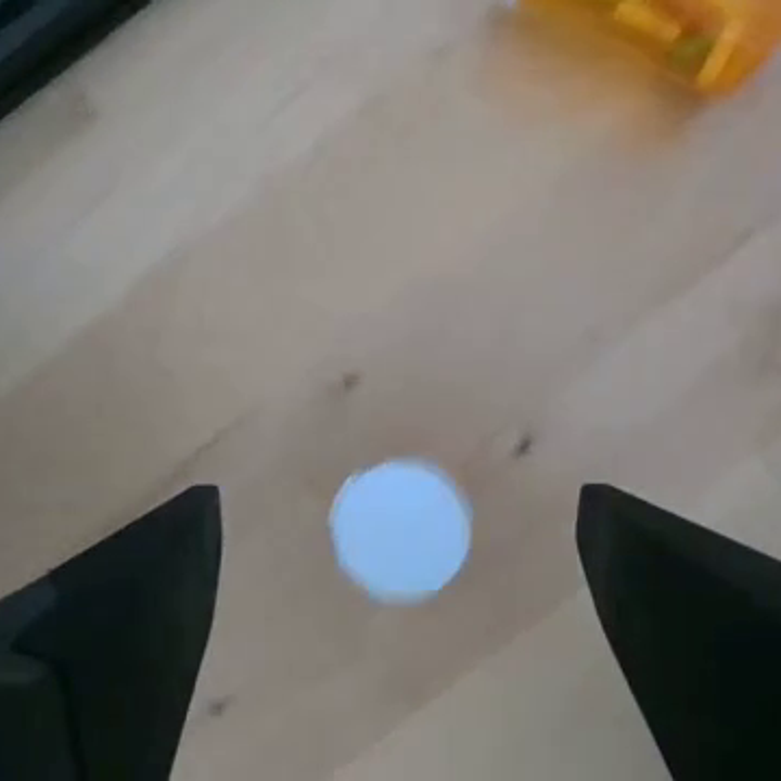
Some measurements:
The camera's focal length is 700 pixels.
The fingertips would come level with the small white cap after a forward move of 2 cm.
